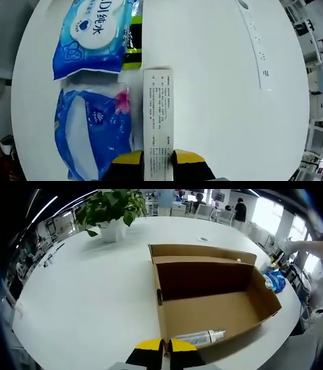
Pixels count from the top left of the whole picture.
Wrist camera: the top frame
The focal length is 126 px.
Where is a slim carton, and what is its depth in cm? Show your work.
Location: (158, 124)
Endpoints: (143, 126), (173, 126)
Size in pixels = 173 - 143 = 30 px
True size ~ 2.6 cm
Distance = focal length * true size / size in pixels = 126 * 2.6 / 30 = 10.9 cm
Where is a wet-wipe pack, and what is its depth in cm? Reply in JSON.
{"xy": [93, 27], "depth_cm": 13.1}
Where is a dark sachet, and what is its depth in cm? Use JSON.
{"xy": [133, 36], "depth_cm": 17.2}
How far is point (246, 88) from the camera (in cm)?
19.8
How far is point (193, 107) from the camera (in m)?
0.18
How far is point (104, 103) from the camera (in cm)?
12.0
